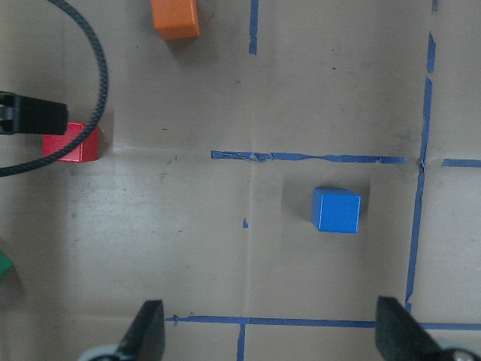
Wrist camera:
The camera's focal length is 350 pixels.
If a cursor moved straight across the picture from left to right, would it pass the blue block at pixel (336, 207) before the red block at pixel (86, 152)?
no

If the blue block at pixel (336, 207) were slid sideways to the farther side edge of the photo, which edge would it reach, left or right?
left

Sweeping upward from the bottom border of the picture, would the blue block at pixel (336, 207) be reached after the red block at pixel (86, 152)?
no

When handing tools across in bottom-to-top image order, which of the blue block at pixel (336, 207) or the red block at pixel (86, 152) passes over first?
the blue block

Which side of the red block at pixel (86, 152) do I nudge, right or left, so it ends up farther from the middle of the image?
right

